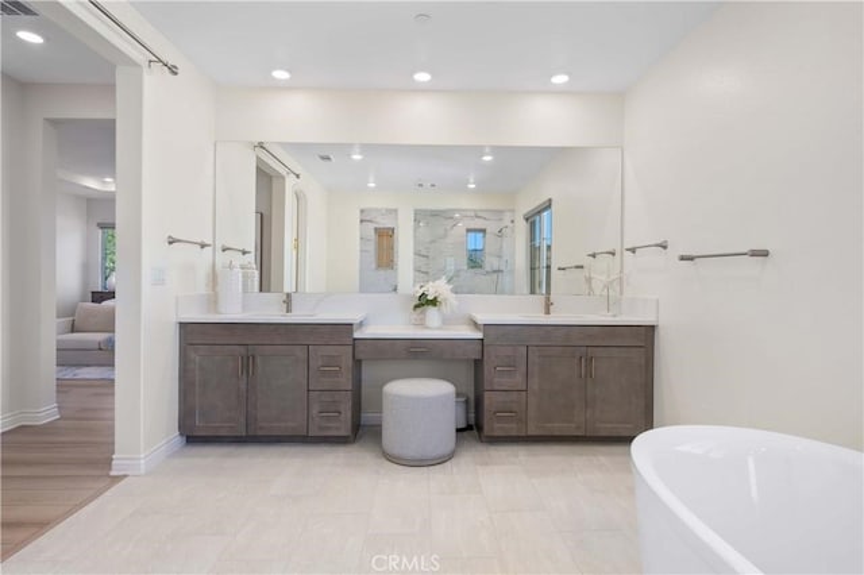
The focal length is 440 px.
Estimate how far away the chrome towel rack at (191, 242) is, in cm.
276.2
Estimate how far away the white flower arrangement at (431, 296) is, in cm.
321.1
